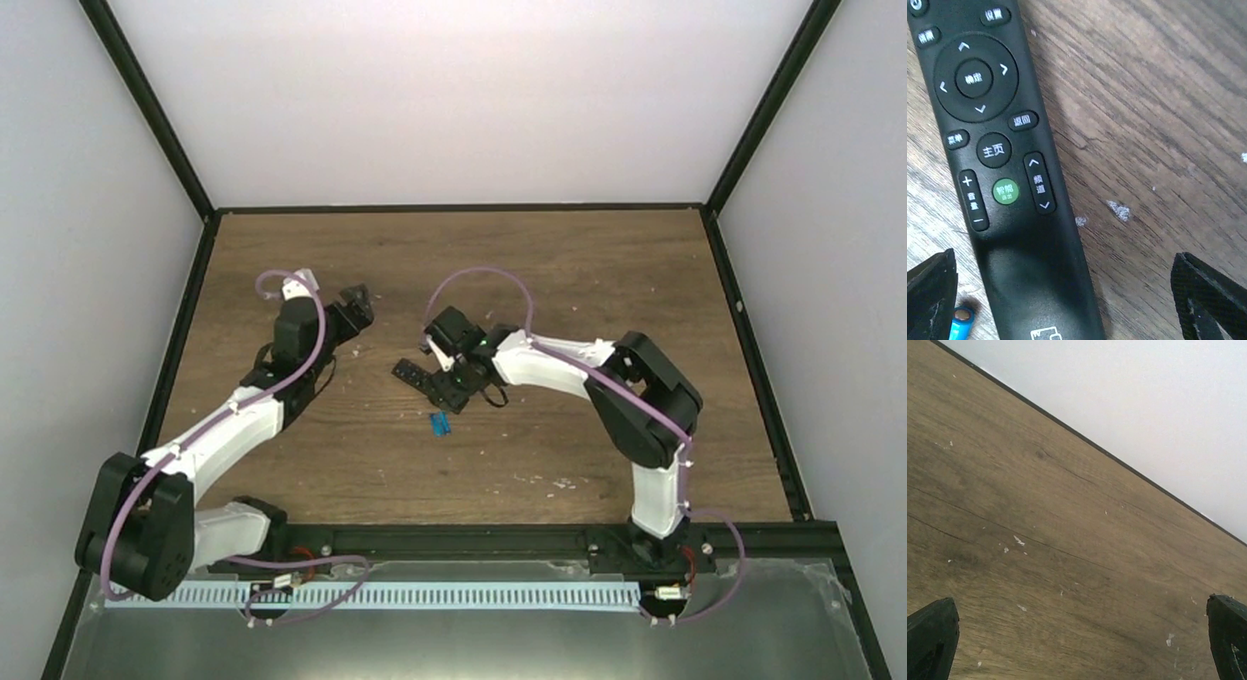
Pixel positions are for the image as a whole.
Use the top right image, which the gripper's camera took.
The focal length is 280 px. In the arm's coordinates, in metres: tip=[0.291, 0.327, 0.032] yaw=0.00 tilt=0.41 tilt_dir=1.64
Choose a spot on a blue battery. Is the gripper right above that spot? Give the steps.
Blue battery: pixel (962, 327)
Spot straight below the gripper: (1073, 267)
Gap right in the image ≈ -0.044 m
Gap up in the image ≈ -0.028 m
Image right, in the arm's axes = (cos(yaw), sin(yaw)) = (cos(0.00), sin(0.00)) = (1.000, 0.000)
Image up, in the arm's axes = (-sin(yaw), cos(yaw)) = (0.000, 1.000)
Move = gap right × image right + gap up × image up = -0.044 × (1.000, 0.000) + (-0.028) × (0.000, 1.000) = (-0.044, -0.028) m
Goal = tip + move = (0.291, 0.327) + (-0.044, -0.028) = (0.247, 0.299) m
Distance to move = √((-0.044)² + (-0.028)²) = 0.052 m
Lined up (within 0.02 m)? 0.052 ≥ 0.02, so no
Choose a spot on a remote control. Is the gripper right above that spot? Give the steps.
Remote control: pixel (996, 177)
Spot straight below the gripper: (1073, 267)
Gap right in the image ≈ -0.026 m
Gap up in the image ≈ 0.032 m
Image right, in the arm's axes = (cos(yaw), sin(yaw)) = (cos(0.00), sin(0.00)) = (1.000, 0.000)
Image up, in the arm's axes = (-sin(yaw), cos(yaw)) = (0.000, 1.000)
Move = gap right × image right + gap up × image up = -0.026 × (1.000, 0.000) + 0.032 × (0.000, 1.000) = (-0.026, 0.032) m
Goal = tip + move = (0.291, 0.327) + (-0.026, 0.032) = (0.265, 0.359) m
Distance to move = √((-0.026)² + 0.032²) = 0.041 m
Lined up (within 0.02 m)? 0.041 ≥ 0.02, so no
